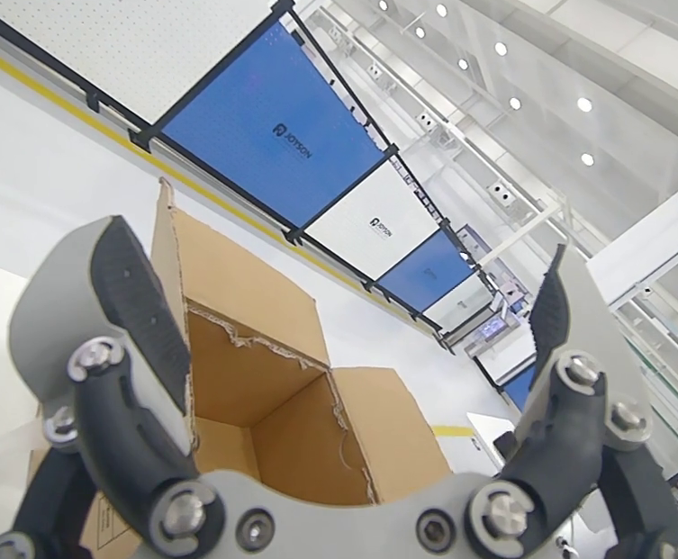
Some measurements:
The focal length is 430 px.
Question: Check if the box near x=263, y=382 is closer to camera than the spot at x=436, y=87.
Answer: Yep

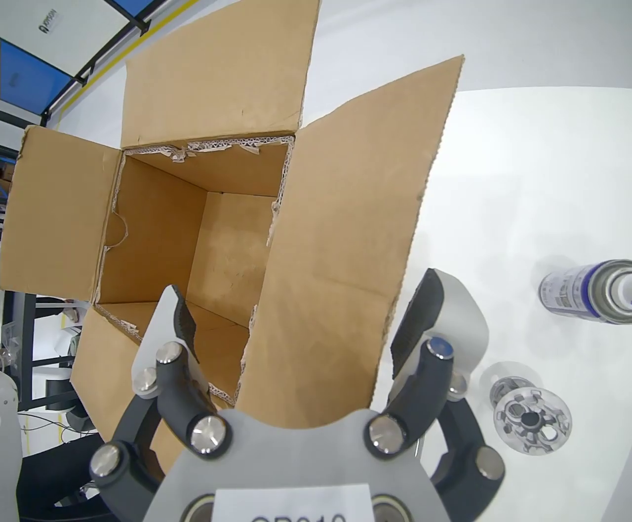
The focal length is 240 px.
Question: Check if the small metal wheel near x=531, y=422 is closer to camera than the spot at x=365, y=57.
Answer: Yep

